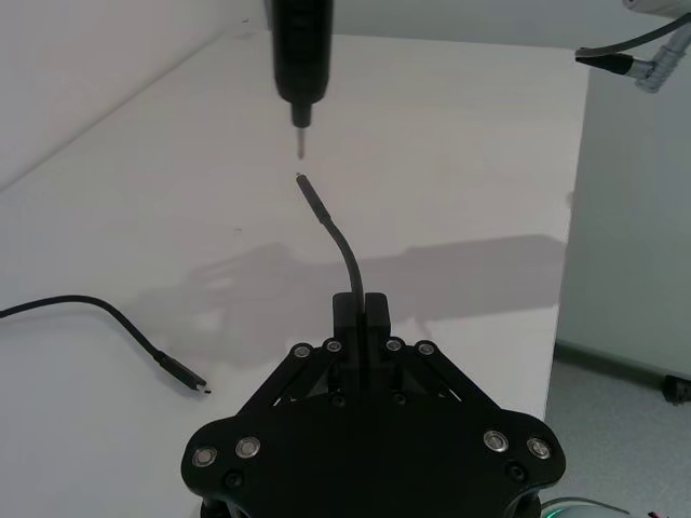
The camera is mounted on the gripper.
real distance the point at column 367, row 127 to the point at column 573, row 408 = 1054 mm.
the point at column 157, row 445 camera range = 240 mm.
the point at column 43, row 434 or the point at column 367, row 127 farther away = The point at column 367, row 127.
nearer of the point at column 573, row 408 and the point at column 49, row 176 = The point at column 49, row 176.
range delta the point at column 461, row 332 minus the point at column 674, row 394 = -848 mm.
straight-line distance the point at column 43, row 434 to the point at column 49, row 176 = 313 mm.
